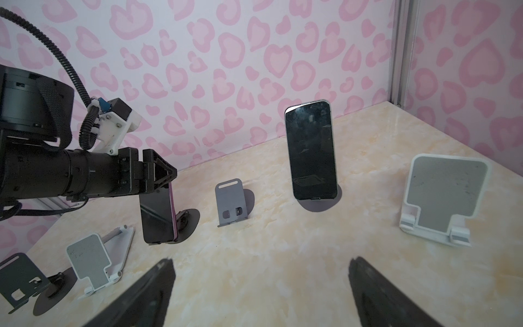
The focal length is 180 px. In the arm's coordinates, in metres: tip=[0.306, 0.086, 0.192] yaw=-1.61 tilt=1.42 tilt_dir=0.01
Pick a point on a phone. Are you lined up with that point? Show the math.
Phone: pixel (307, 117)
Going straight down, the gripper lands: below the image
Gap right in the image: about 0.069 m
Gap up in the image: about 0.223 m
Image right, in the arm's axes = (cos(yaw), sin(yaw)) = (cos(-1.61), sin(-1.61)) = (-0.039, -0.999)
Image up, in the arm's axes = (-sin(yaw), cos(yaw)) = (0.999, -0.039)
Move = gap right * image right + gap up * image up = 0.069 * (-0.039, -0.999) + 0.223 * (0.999, -0.039) = (0.220, -0.078) m
New position = tip + move = (0.306, 0.086) + (0.220, -0.078) = (0.526, 0.008) m
Length of the move = sqrt(0.220^2 + (-0.078)^2) = 0.233 m
Lined up (within 0.02 m)? 0.233 >= 0.02, so no
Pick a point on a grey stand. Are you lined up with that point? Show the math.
Grey stand: pixel (315, 206)
Going straight down, the gripper lands: below the image
Gap right in the image: about 0.047 m
Gap up in the image: about 0.182 m
Image right, in the arm's axes = (cos(yaw), sin(yaw)) = (cos(-1.61), sin(-1.61)) = (-0.039, -0.999)
Image up, in the arm's axes = (-sin(yaw), cos(yaw)) = (0.999, -0.039)
Move = gap right * image right + gap up * image up = 0.047 * (-0.039, -0.999) + 0.182 * (0.999, -0.039) = (0.180, -0.054) m
New position = tip + move = (0.306, 0.086) + (0.180, -0.054) = (0.486, 0.032) m
Length of the move = sqrt(0.180^2 + (-0.054)^2) = 0.188 m
Lined up (within 0.02 m)? 0.188 >= 0.02, so no
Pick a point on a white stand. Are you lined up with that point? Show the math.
White stand: pixel (97, 259)
Going straight down, the gripper lands: below the image
Gap right in the image: about -0.368 m
Gap up in the image: about 0.140 m
Image right, in the arm's axes = (cos(yaw), sin(yaw)) = (cos(-1.61), sin(-1.61)) = (-0.039, -0.999)
Image up, in the arm's axes = (-sin(yaw), cos(yaw)) = (0.999, -0.039)
Move = gap right * image right + gap up * image up = -0.368 * (-0.039, -0.999) + 0.140 * (0.999, -0.039) = (0.154, 0.362) m
New position = tip + move = (0.306, 0.086) + (0.154, 0.362) = (0.460, 0.448) m
Length of the move = sqrt(0.154^2 + 0.362^2) = 0.393 m
Lined up (within 0.02 m)? 0.393 >= 0.02, so no
